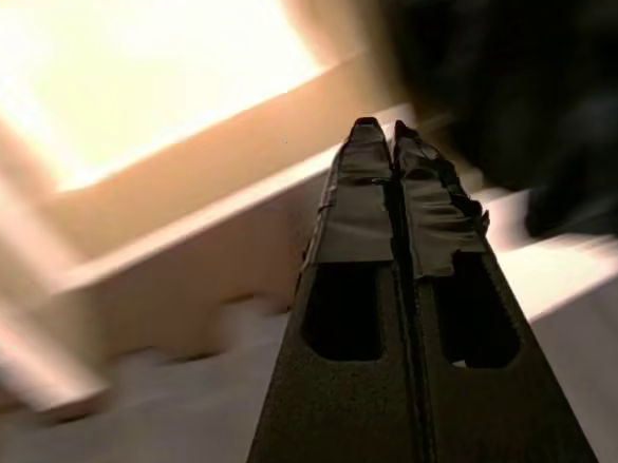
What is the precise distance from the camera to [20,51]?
330 millimetres

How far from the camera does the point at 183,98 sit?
1.246ft

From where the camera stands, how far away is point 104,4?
1.073 feet

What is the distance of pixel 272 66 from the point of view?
38.1 cm

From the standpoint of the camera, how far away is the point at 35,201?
1.219 ft

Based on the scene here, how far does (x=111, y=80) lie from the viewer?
35.8 centimetres

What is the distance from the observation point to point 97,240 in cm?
37.3

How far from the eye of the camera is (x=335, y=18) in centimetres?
37.1

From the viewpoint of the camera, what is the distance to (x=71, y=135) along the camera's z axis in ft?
1.226
